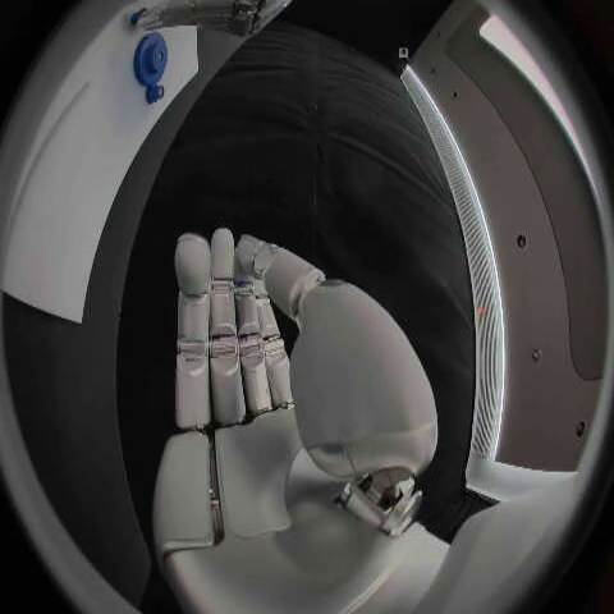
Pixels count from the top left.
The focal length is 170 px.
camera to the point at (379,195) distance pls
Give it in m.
0.789 m
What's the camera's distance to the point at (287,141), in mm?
660 mm
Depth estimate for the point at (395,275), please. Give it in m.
0.730 m
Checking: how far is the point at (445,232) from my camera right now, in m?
0.937 m
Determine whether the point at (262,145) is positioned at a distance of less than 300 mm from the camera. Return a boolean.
false
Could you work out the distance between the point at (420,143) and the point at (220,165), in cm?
168.3 cm
